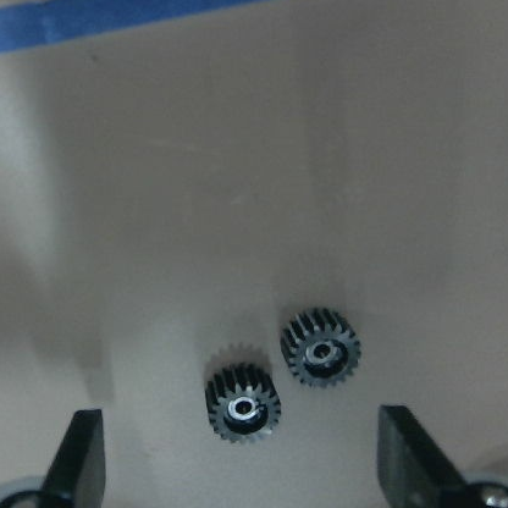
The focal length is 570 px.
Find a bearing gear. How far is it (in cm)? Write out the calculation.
Pixel: (320, 346)
Endpoints: (304, 312), (337, 383)
Size in pixels = √((337 - 304)² + (383 - 312)²) = 78 px
Real size ≈ 2.3 cm
Depth = focal length × real size / size in pixels = 570 × 2.3 / 78 = 16.8 cm
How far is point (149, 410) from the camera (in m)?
0.176
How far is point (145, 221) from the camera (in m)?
0.156
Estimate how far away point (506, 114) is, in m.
0.155
